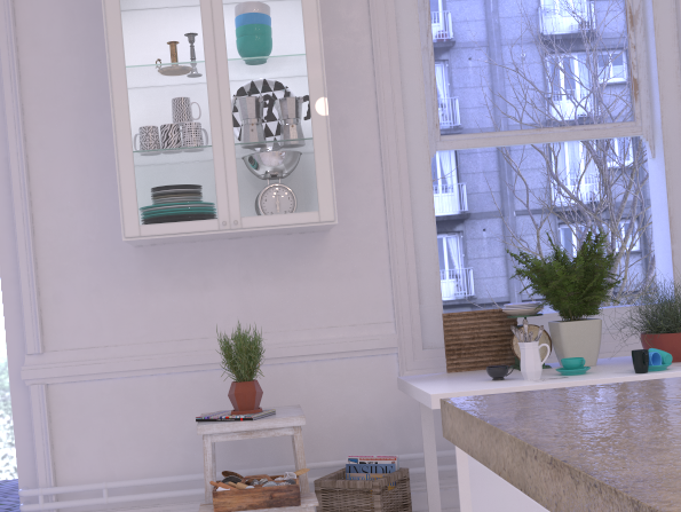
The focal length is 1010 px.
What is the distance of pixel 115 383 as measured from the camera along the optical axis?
4.19 m

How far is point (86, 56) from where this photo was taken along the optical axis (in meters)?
4.23

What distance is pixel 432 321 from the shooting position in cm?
436

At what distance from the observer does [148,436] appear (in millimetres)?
4189

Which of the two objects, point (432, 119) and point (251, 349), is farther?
point (432, 119)

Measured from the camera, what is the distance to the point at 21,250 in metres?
4.16

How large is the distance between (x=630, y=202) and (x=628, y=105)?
3.42 meters

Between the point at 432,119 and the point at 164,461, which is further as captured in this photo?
the point at 432,119

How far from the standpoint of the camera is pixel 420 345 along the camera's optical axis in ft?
14.2

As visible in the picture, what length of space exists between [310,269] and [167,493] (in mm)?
1102

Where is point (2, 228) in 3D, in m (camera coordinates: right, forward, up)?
(-1.41, 4.22, 0.11)

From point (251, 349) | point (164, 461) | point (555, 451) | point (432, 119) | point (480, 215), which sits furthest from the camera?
point (480, 215)

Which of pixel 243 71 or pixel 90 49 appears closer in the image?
pixel 243 71

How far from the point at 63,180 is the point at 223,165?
0.78 m

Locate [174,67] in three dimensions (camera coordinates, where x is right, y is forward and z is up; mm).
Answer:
(-629, 3869, 713)

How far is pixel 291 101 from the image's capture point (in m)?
3.90

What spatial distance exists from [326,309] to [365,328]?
0.60ft

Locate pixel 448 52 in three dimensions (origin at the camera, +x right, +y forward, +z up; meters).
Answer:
(0.47, 4.53, 0.89)

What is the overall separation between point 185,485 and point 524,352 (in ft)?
5.24

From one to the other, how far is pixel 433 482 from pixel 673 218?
1594 mm

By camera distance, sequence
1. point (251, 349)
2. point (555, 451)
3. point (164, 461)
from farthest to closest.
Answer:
point (164, 461)
point (251, 349)
point (555, 451)

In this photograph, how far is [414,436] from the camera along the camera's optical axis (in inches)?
169

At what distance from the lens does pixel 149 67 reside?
152 inches
